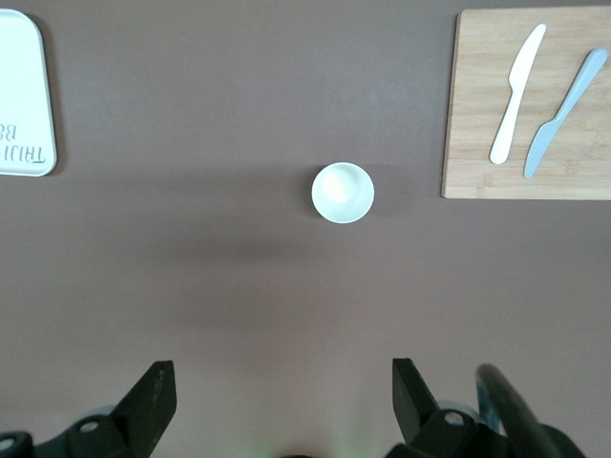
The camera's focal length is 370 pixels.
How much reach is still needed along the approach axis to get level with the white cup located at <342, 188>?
371 mm
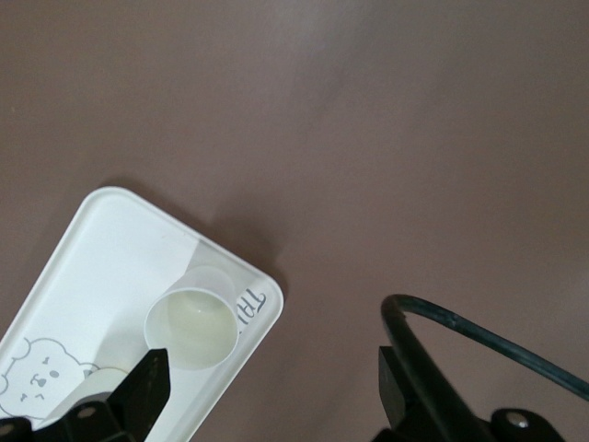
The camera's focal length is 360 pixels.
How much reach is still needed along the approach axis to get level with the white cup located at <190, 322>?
202 mm
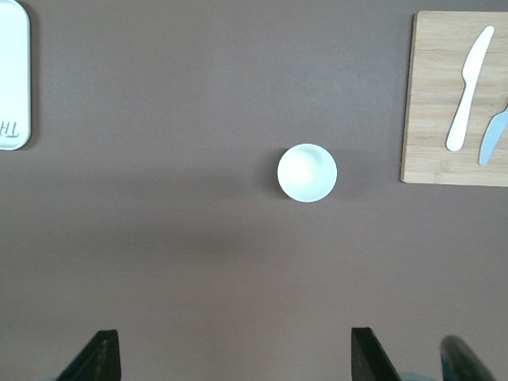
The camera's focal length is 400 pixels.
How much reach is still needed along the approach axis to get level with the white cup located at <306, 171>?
424 mm
